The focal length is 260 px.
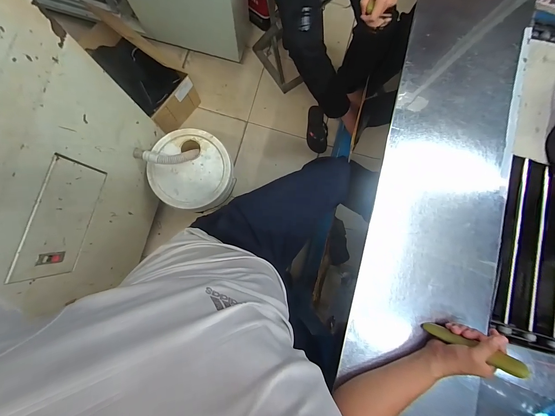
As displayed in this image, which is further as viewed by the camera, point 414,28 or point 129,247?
point 129,247

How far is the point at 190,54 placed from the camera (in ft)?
4.42

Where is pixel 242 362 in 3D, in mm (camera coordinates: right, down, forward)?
(-28, 126, 213)

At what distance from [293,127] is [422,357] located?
109.7cm

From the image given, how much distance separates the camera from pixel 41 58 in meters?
0.50

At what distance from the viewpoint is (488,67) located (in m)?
0.62

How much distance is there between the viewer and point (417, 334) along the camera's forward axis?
1.825 feet

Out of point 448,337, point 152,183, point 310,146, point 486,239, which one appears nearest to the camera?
point 448,337

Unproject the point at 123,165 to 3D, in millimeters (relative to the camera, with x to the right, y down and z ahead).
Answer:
(-492, -137, 837)

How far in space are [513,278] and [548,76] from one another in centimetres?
53.4

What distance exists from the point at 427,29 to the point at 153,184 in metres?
0.94

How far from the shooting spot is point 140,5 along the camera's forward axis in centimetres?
108.1

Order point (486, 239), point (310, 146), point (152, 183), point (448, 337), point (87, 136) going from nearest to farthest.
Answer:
point (448, 337), point (486, 239), point (87, 136), point (152, 183), point (310, 146)

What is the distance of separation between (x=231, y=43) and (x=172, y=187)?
67.7cm

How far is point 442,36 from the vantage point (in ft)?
2.08

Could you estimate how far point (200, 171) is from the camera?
38.21 inches

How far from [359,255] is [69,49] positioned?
75.0 cm

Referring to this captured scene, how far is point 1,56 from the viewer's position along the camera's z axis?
0.43 metres

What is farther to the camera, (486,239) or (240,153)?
(240,153)

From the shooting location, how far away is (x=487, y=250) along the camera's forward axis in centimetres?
59.3

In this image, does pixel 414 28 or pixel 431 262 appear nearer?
pixel 431 262

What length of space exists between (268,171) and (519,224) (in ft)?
3.18

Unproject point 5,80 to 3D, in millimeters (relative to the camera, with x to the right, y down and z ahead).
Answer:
(-465, -218, 447)
